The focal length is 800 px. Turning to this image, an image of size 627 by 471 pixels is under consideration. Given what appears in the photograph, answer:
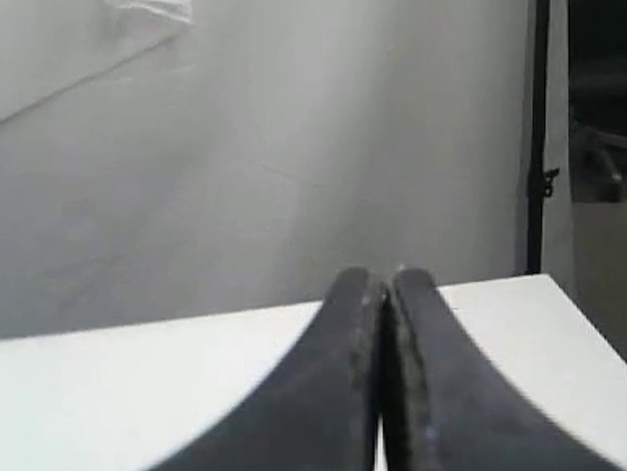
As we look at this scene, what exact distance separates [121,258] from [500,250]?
22.52 inches

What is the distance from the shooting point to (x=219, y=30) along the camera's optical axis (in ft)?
3.40

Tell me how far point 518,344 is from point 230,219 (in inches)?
22.41

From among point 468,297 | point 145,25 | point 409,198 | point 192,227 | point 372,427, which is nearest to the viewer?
point 372,427

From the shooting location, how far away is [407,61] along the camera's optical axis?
1121 millimetres

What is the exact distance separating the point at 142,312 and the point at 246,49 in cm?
38.1

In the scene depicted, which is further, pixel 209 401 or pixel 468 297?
pixel 468 297

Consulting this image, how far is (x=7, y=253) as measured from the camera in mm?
1065

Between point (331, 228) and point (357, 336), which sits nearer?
point (357, 336)

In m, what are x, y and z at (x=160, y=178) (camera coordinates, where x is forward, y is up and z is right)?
(1.077, 0.076, -0.201)

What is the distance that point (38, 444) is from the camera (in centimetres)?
55.9

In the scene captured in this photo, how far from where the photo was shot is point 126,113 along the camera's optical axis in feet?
3.42

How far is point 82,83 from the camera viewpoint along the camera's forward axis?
101.9 centimetres

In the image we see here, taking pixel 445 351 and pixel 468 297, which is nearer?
pixel 445 351

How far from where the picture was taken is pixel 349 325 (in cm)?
9.7

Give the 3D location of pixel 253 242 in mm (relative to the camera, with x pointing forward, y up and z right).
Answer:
(1131, -8, -83)

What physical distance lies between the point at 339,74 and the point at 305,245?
24.8 centimetres

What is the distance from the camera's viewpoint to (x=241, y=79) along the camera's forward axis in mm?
1063

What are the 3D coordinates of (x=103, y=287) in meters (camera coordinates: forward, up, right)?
(1.104, -0.066, -0.276)

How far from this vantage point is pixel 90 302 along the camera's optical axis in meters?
1.11

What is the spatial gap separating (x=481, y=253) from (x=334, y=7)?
1.475 feet

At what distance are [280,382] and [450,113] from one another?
1.12 m

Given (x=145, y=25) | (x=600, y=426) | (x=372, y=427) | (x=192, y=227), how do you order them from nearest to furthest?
(x=372, y=427) → (x=600, y=426) → (x=145, y=25) → (x=192, y=227)
